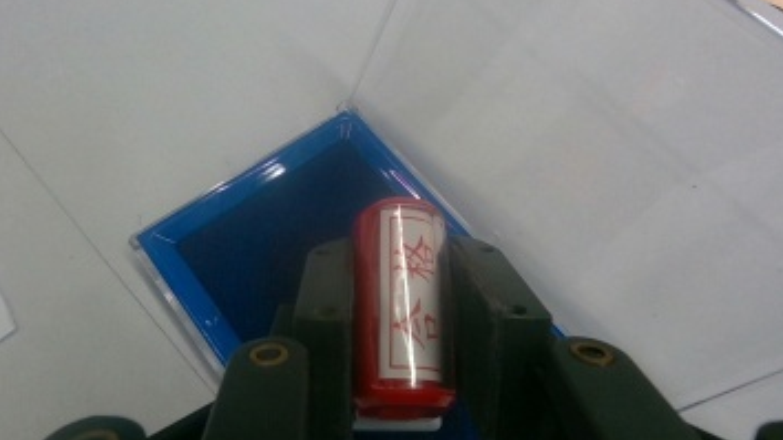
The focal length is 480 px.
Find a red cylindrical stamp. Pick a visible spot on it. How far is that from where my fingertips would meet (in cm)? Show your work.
Where the fingertips would meet: pixel (395, 279), depth ~ 11.2 cm
Red cylindrical stamp: pixel (401, 277), depth ~ 9.0 cm
Forward = object depth - fingertip depth = 9.0 - 11.2 = -2.2 cm
Right of the fingertips ~ -0.1 cm
Down from the fingertips ~ -0.2 cm
Total distance = sqrt(forward**2 + right**2 + down**2) = sqrt((-2.2)**2 + (-0.1)**2 + (-0.2)**2) = 2.2 cm
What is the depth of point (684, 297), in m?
0.166
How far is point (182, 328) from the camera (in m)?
0.150
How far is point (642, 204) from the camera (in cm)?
17.9
